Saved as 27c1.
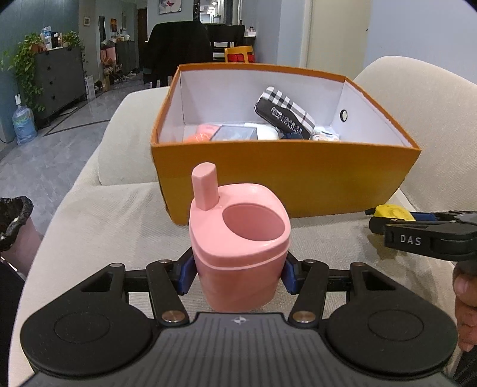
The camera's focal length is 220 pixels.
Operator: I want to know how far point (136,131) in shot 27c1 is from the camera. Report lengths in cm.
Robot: 36 cm
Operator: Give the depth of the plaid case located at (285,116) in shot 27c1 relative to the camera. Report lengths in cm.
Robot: 33 cm
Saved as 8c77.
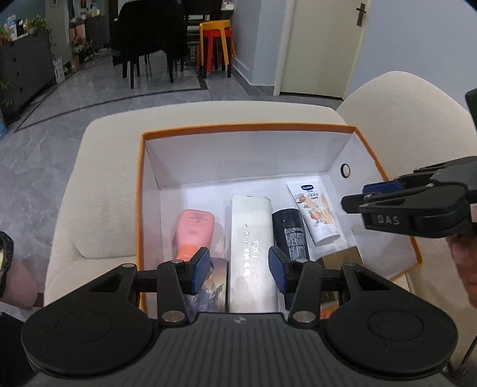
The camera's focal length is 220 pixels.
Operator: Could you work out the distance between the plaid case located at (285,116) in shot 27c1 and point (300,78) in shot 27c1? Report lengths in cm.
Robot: 8 cm
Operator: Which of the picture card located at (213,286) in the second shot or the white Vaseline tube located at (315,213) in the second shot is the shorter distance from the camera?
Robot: The picture card
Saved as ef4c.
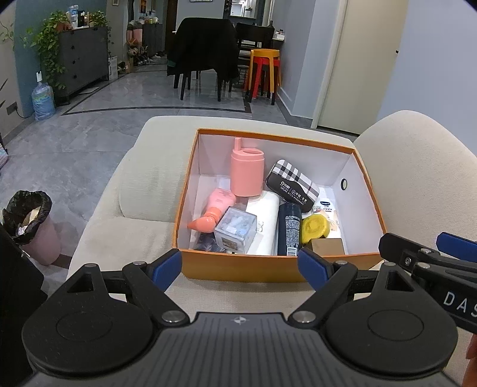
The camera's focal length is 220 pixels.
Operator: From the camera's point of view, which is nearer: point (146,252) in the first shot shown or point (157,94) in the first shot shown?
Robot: Point (146,252) in the first shot shown
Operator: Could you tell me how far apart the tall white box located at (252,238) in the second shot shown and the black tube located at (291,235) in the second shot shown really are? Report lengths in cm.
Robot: 5 cm
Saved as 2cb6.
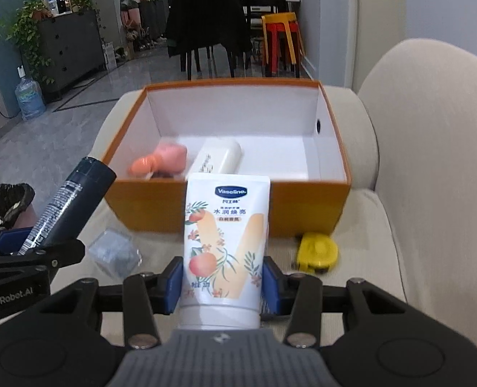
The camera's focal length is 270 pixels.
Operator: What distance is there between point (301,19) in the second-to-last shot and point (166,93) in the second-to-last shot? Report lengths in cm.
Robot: 159 cm
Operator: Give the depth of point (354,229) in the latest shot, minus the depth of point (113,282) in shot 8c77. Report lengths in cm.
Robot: 28 cm
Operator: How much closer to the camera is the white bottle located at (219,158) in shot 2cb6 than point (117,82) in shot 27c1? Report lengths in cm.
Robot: 320 cm
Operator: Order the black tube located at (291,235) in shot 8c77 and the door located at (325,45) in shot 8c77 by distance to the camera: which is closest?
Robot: The black tube
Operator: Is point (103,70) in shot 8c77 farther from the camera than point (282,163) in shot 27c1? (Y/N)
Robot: Y
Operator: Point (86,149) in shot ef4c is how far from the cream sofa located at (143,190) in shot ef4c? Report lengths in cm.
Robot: 121 cm
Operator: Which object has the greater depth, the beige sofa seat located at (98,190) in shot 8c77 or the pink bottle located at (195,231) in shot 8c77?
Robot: The beige sofa seat
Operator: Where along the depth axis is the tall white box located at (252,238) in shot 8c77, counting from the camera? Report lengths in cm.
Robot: 27 cm
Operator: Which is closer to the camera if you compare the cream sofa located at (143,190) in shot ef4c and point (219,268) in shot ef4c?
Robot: Point (219,268) in shot ef4c
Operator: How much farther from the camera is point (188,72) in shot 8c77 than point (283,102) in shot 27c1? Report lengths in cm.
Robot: 169 cm
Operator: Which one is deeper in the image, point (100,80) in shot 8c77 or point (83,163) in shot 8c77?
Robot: Point (100,80) in shot 8c77
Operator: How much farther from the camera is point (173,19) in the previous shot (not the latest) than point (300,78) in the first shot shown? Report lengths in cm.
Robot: 400 cm
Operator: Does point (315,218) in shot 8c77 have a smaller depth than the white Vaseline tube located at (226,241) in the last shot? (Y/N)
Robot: N
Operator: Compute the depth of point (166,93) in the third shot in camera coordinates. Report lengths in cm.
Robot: 215 cm
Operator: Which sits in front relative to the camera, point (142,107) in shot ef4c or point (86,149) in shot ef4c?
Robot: Point (86,149) in shot ef4c
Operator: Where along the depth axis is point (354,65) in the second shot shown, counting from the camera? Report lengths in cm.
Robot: 157 cm
